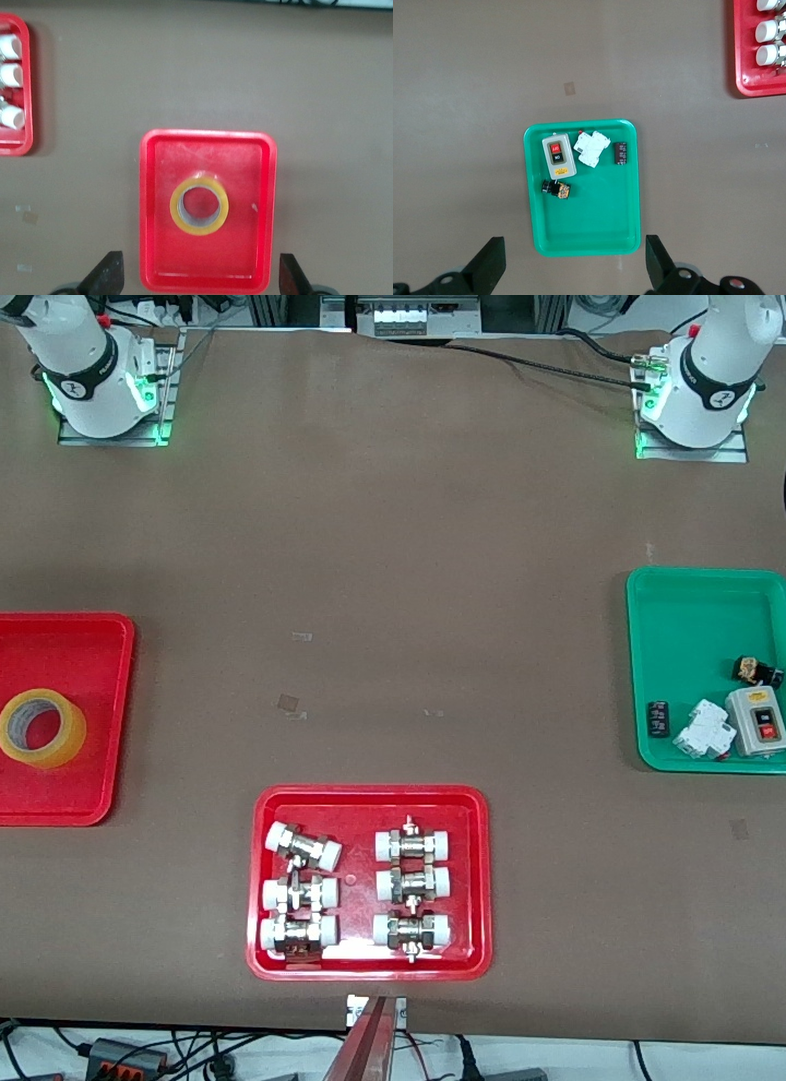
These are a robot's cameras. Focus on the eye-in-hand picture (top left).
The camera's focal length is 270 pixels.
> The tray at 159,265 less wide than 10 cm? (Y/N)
N
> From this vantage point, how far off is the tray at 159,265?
Roughly 56.6 cm from the viewpoint.
